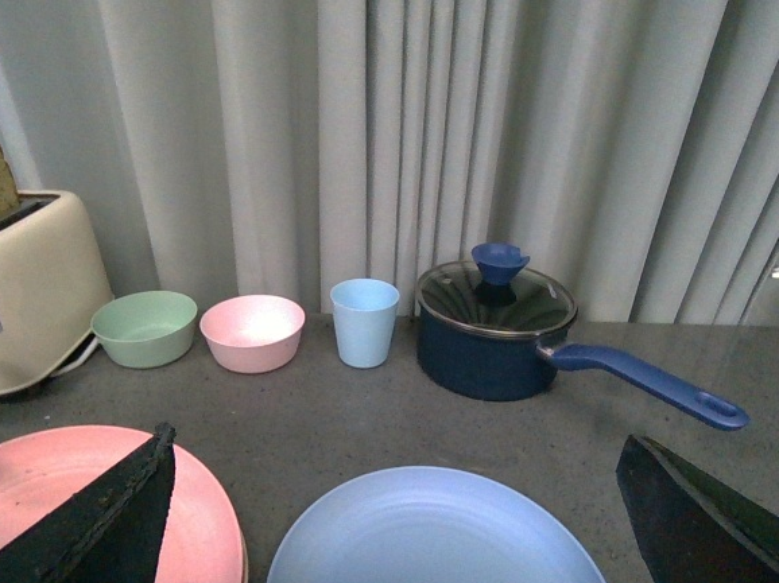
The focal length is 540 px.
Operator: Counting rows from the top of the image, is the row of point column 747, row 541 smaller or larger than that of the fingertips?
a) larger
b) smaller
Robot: a
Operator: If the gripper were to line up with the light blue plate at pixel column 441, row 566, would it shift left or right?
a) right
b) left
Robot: a
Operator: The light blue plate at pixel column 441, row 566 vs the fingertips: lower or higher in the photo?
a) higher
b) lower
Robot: b
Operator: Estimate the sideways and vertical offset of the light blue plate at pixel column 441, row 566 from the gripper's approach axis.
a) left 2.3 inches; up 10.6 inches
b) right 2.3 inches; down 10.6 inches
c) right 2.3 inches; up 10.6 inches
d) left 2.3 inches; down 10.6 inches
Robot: b
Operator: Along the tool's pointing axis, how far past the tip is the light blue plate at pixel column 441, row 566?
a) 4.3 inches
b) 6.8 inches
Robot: b
